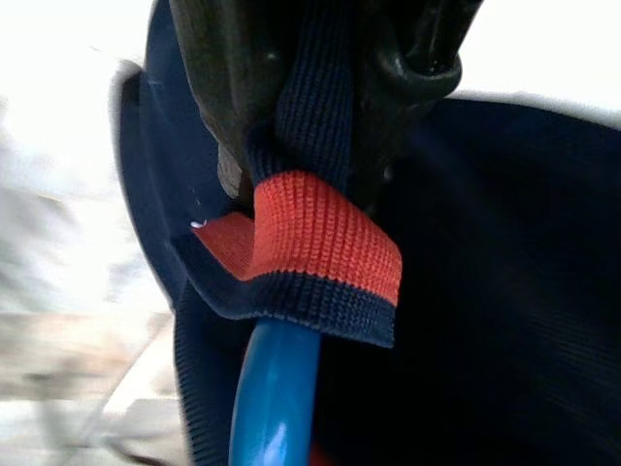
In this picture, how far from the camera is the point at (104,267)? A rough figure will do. Approx. 819 mm.
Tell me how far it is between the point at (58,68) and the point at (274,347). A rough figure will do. Approx. 785 mm.
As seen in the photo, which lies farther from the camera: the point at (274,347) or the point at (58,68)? The point at (58,68).
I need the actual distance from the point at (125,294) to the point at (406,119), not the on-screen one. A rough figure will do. Approx. 903 mm.
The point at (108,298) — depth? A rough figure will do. Approx. 848 mm.
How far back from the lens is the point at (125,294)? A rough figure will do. Approx. 852 mm.
